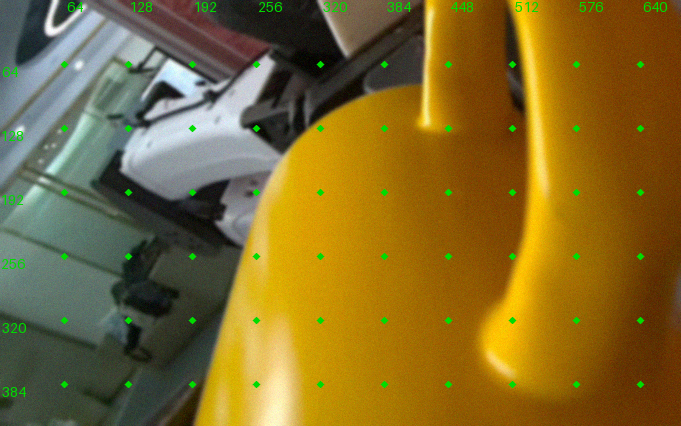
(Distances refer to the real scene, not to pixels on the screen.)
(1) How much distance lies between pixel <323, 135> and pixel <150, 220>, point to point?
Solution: ~0.410 metres
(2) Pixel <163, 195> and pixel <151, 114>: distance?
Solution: ~0.059 metres
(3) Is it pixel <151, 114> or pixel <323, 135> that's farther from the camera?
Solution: pixel <151, 114>
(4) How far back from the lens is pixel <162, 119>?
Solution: ~0.430 metres
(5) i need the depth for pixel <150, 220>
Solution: ~0.469 metres
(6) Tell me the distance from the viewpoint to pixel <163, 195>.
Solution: ~0.451 metres
